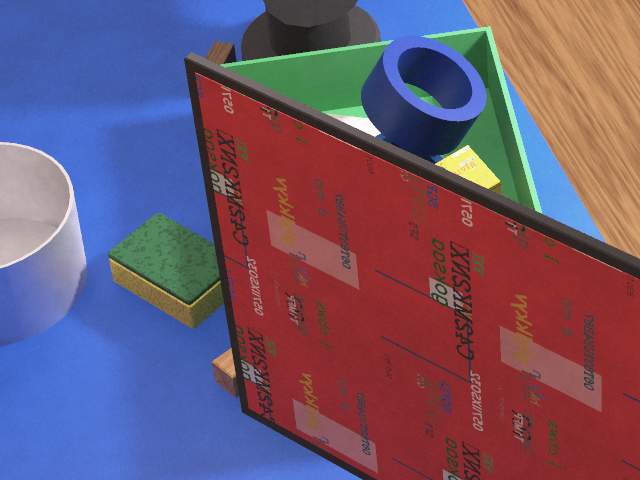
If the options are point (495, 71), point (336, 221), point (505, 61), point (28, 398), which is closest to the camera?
point (336, 221)

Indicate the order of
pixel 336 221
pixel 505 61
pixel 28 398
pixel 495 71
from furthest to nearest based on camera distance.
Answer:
1. pixel 505 61
2. pixel 495 71
3. pixel 28 398
4. pixel 336 221

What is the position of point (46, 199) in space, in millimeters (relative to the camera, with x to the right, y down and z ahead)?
(-253, -37, 2058)

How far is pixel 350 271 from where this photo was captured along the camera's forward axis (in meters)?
1.520

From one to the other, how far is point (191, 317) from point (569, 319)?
63.2 cm

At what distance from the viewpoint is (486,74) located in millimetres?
2158

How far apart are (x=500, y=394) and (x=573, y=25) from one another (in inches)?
89.66

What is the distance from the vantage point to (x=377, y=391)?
159.3 cm

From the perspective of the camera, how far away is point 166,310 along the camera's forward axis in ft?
6.516

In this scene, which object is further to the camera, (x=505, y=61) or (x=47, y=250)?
(x=505, y=61)

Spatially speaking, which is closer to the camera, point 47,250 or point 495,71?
point 47,250

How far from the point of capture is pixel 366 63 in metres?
2.131

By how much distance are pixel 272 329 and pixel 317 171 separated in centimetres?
20.0

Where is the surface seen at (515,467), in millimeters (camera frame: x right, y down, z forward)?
(135, 157, 1536)

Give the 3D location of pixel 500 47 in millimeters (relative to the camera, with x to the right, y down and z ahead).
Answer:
(298, -318, 3679)

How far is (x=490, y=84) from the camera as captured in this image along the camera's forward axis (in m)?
2.147

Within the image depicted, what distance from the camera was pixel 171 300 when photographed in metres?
1.968

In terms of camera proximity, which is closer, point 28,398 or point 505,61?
point 28,398

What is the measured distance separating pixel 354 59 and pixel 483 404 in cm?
67.9

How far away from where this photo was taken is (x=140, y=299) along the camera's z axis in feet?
6.586

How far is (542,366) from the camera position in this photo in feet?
4.730

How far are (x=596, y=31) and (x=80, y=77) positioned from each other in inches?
63.71

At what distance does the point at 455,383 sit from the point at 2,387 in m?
0.563
